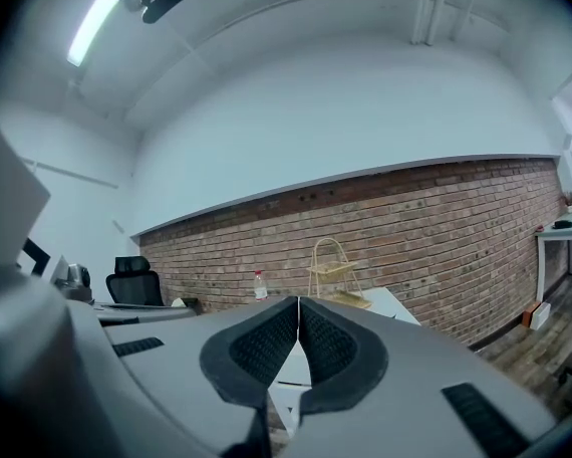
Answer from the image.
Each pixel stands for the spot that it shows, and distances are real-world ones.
- point (278, 215) ↔ point (323, 111) distance: 749 mm.
- point (375, 279) ↔ point (258, 212) distance: 875 mm.
- point (270, 118) ↔ point (202, 124) distance: 777 mm.
- closer to viewer point (375, 279) vs point (222, 236): Point (375, 279).
- point (202, 124) range from camera: 1205 mm.
- distance camera to point (258, 212): 1066 mm.
